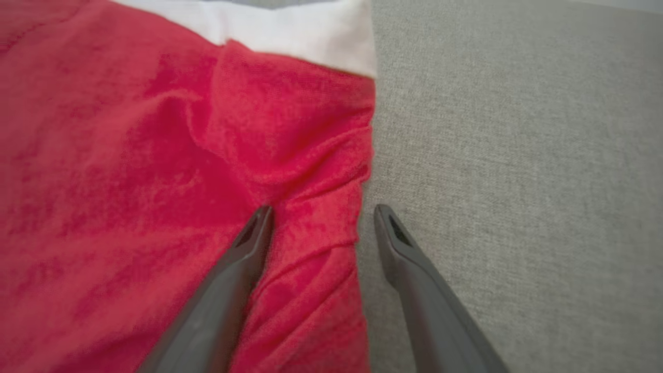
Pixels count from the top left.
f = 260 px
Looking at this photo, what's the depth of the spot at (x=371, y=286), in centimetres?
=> 8.9 cm.
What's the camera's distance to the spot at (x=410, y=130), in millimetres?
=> 122 mm.
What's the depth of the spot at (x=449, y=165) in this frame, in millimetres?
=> 111 mm.
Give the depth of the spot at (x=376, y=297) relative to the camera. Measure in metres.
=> 0.087 m.
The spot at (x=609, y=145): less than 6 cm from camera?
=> No.
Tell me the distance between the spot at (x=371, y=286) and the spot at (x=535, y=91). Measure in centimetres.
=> 13.7 cm.
